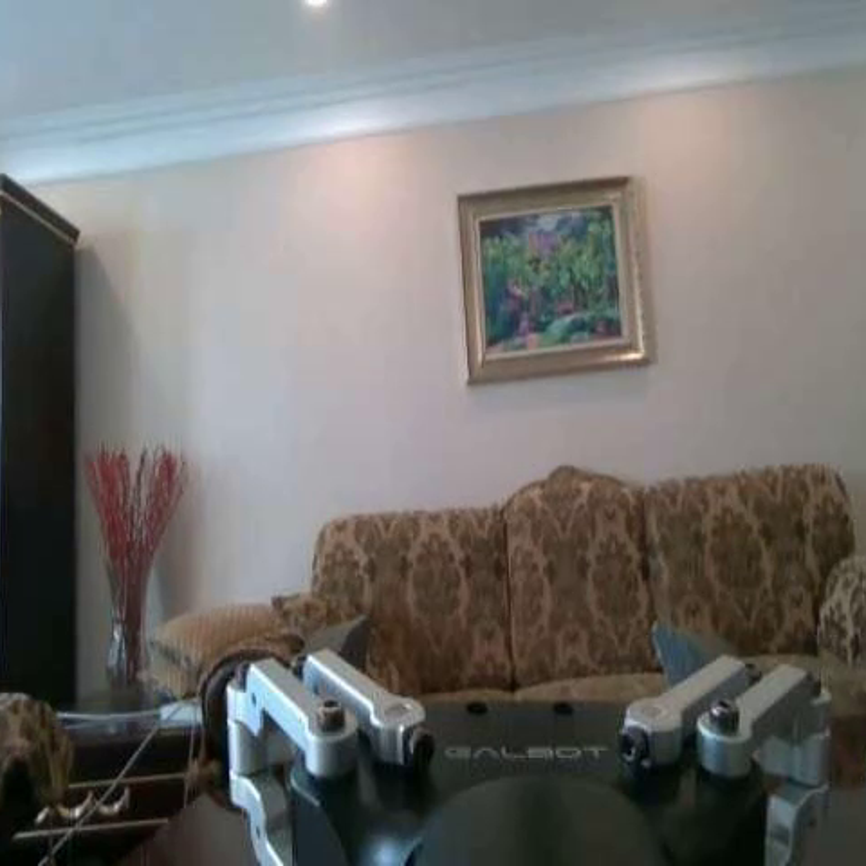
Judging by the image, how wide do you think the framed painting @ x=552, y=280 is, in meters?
0.797m
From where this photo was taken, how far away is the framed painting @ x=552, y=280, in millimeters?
2663mm
